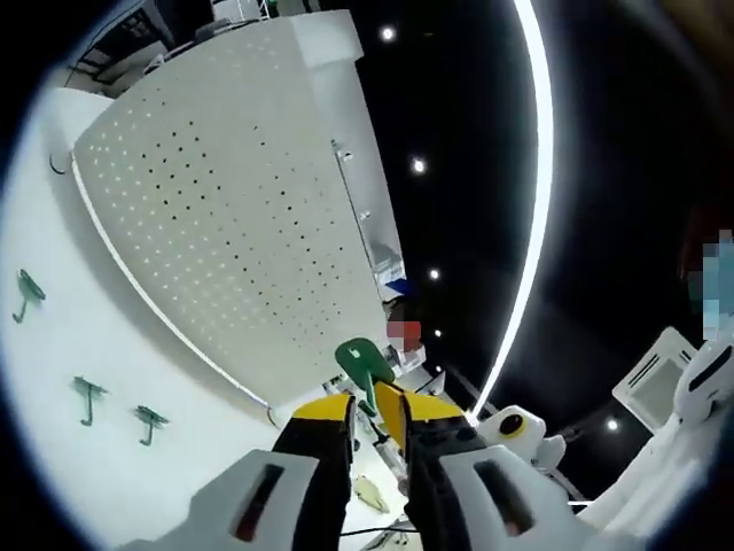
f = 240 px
**Question:** What is the true 3D distance from the spot at (373,129) to the spot at (330,235)?
**Answer:** 288cm

**Question:** I want to know how far the spot at (467,404) is from the spot at (424,150).
**Answer:** 554cm

**Question:** Between the spot at (515,95) and the spot at (327,312), how far is it?
**Answer:** 218cm

**Question:** For this image, determine the depth of the spot at (327,312).
**Answer:** 46cm

